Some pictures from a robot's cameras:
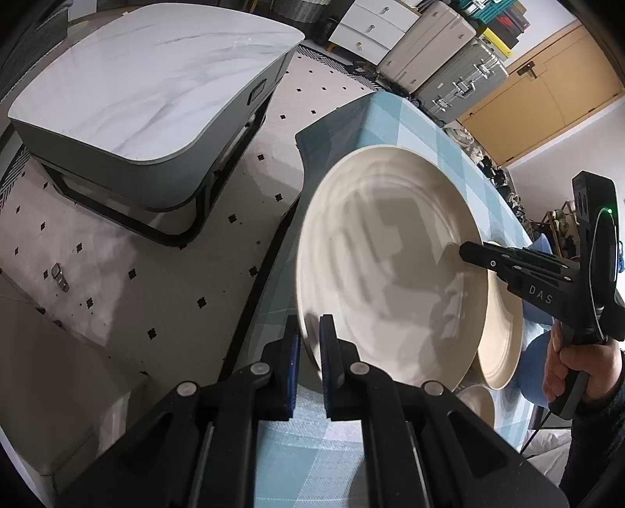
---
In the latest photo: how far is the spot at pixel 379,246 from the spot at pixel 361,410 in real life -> Approximately 122 millimetres.
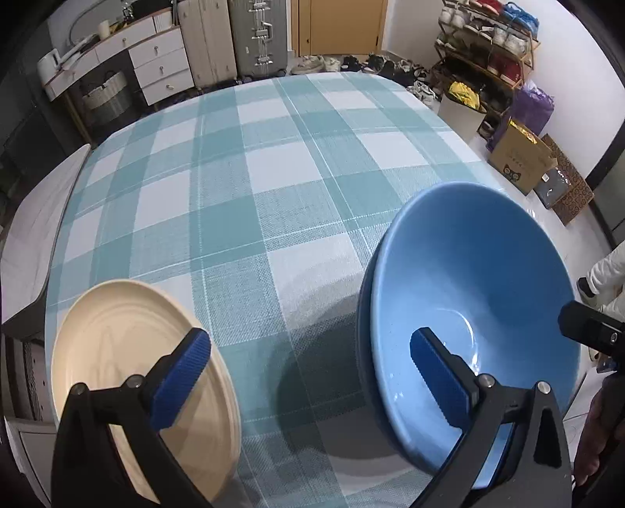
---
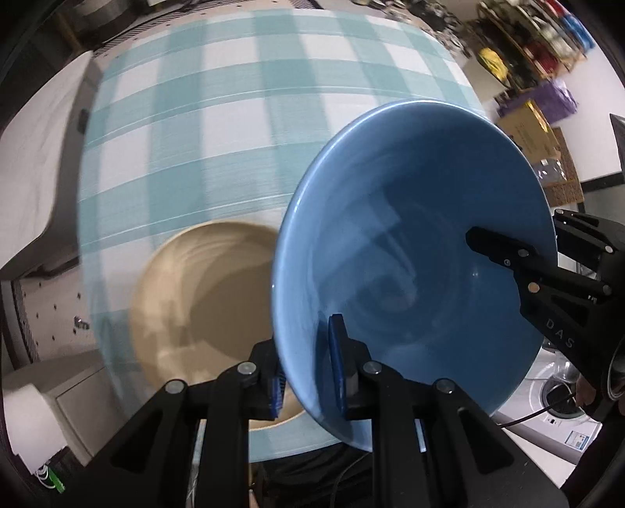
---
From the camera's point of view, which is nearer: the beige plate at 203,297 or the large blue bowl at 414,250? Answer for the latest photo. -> The large blue bowl.
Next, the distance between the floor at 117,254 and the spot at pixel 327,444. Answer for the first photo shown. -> Approximately 603 millimetres.
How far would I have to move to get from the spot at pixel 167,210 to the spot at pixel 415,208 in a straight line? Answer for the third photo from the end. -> Approximately 375 millimetres.
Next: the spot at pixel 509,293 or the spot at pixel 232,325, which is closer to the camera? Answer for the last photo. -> The spot at pixel 509,293.
